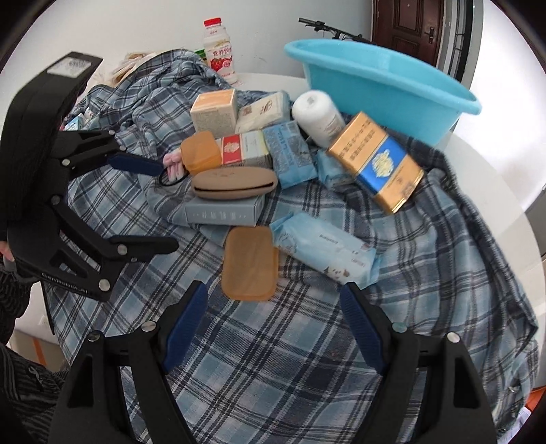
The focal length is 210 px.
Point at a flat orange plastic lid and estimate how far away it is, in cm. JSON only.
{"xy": [248, 264], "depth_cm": 15.6}
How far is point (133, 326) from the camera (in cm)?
15.0
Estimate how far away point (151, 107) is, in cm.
27.4
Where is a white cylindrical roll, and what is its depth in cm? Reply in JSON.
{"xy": [317, 115], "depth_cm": 15.8}
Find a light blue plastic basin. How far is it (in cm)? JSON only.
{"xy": [382, 85], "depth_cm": 14.6}
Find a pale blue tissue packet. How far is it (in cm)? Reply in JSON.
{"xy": [324, 249], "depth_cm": 14.5}
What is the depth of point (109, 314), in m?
0.156
